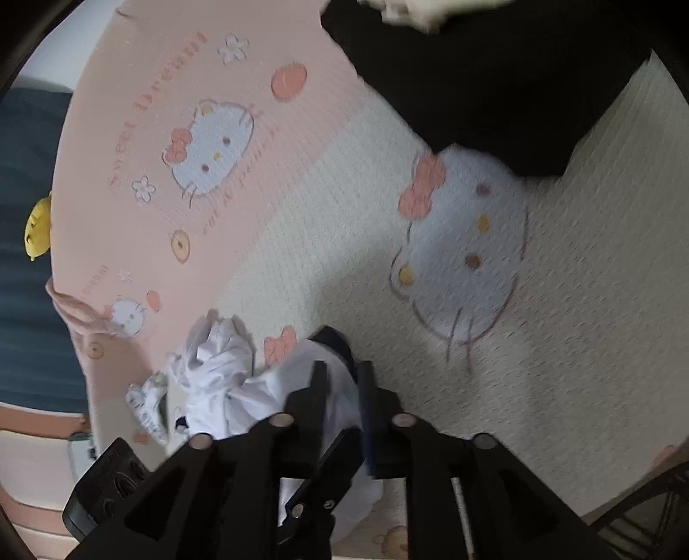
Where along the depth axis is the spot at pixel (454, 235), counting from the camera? approx. 15.0 centimetres
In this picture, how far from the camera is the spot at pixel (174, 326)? approx. 48.9 centimetres
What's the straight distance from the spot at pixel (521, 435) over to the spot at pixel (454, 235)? approx. 12.3 centimetres
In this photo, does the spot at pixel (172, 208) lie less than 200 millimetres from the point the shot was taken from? no
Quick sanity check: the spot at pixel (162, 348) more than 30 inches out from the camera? no
